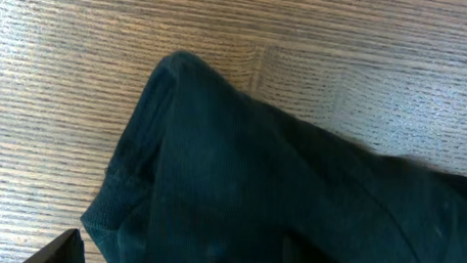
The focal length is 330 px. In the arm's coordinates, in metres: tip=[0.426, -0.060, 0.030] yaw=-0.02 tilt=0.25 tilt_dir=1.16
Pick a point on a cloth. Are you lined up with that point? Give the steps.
Cloth: at (231, 178)
Spot straight below the gripper: (176, 211)
Gap right in the image: about 0.019 m
Gap up in the image: about 0.011 m
Image right, in the arm's axes = (cos(yaw), sin(yaw)) = (cos(-0.02), sin(-0.02)) = (1.000, -0.020)
Image up, in the arm's axes = (-sin(yaw), cos(yaw)) = (0.020, 1.000)
Move = gap right * image right + gap up * image up = 0.019 * (1.000, -0.020) + 0.011 * (0.020, 1.000) = (0.019, 0.011) m
New position = tip + move = (0.426, -0.060) + (0.019, 0.011) = (0.445, -0.049) m
Length of the move = sqrt(0.019^2 + 0.011^2) = 0.022 m
Lined up (within 0.02 m)? 0.022 >= 0.02, so no
